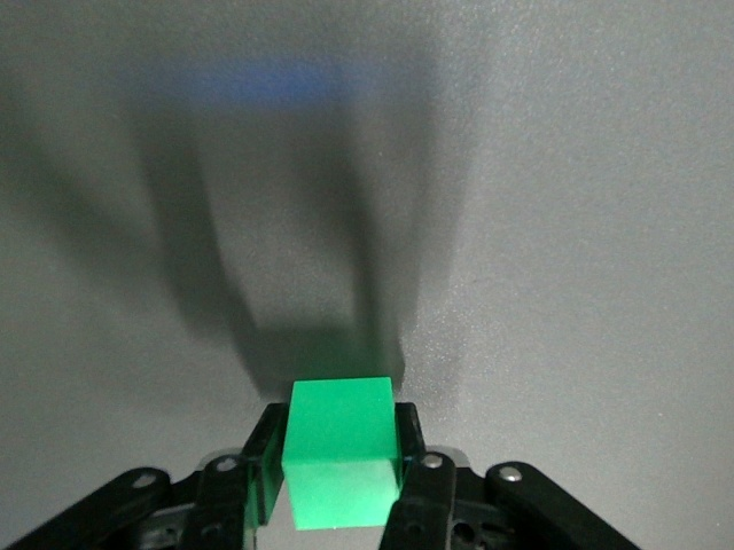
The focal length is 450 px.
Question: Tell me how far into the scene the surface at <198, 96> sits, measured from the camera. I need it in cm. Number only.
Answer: 10.7

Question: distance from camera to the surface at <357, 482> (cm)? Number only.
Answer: 13.2

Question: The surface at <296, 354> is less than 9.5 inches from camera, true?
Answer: Yep.

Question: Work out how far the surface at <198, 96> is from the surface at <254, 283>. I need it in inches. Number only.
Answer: 2.1

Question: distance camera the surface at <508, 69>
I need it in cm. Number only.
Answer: 10.6

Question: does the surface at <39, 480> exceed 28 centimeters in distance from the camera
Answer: Nope.

